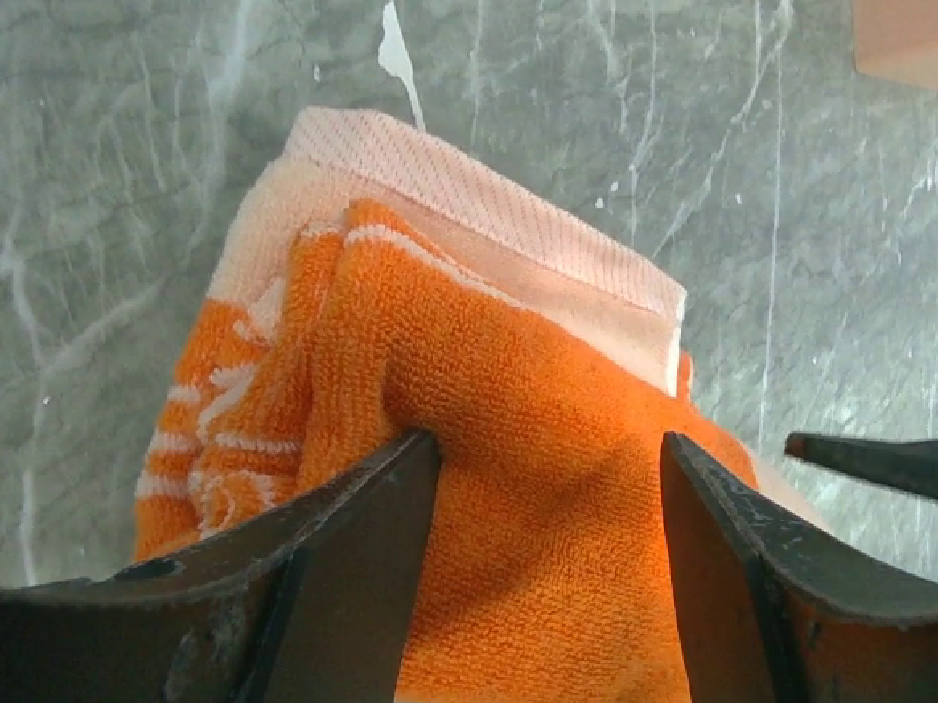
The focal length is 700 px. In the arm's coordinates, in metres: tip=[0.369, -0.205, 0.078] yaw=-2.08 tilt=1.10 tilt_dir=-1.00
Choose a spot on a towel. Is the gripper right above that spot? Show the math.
Towel: pixel (425, 304)
Going straight down, the gripper lands at: (544, 446)
Offset right in the image ≈ -0.026 m
Offset up in the image ≈ 0.029 m
Image right, in the arm's axes = (cos(yaw), sin(yaw)) = (cos(-2.08), sin(-2.08)) = (-0.487, -0.873)
Image up, in the arm's axes = (-sin(yaw), cos(yaw)) = (0.873, -0.487)
Move = offset right · image right + offset up · image up = -0.026 · (-0.487, -0.873) + 0.029 · (0.873, -0.487) = (0.038, 0.009) m
New position = tip + move = (0.369, -0.205) + (0.038, 0.009) = (0.407, -0.196) m
Length of the move = √(0.038² + 0.009²) = 0.039 m
Lined up (within 0.02 m)? 0.039 ≥ 0.02, so no
